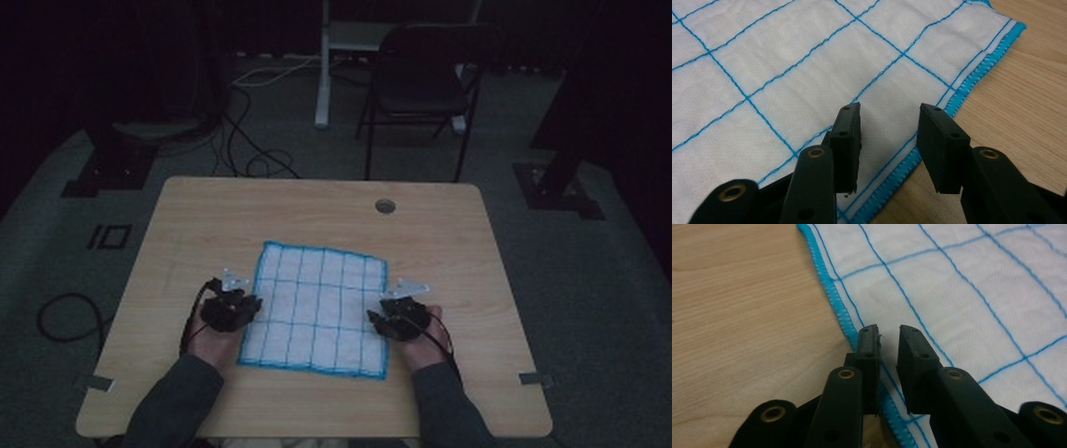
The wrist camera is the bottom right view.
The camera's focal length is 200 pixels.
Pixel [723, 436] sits 9 centimetres from the camera.
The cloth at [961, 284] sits 14 centimetres from the camera.
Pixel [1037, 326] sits 13 centimetres from the camera.
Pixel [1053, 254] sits 16 centimetres from the camera.
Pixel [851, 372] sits 7 centimetres from the camera.
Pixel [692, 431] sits 9 centimetres from the camera.
